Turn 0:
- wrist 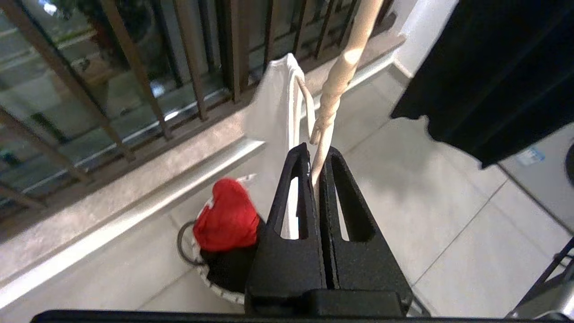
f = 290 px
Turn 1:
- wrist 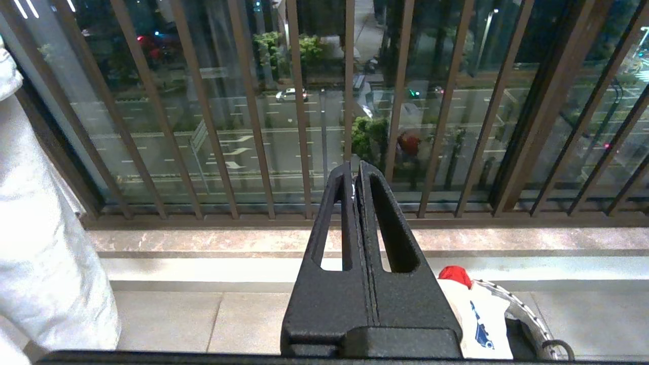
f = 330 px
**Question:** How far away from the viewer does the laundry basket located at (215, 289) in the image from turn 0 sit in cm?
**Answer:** 76.6 cm

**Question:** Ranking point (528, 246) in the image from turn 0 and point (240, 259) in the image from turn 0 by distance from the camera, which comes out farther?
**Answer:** point (528, 246) in the image from turn 0

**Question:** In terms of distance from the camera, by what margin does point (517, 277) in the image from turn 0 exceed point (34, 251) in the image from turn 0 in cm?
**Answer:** 43.7 cm

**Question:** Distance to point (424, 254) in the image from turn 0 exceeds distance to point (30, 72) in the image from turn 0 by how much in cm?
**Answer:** 61.4 cm

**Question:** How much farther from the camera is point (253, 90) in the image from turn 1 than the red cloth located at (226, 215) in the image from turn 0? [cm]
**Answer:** 12.3 cm

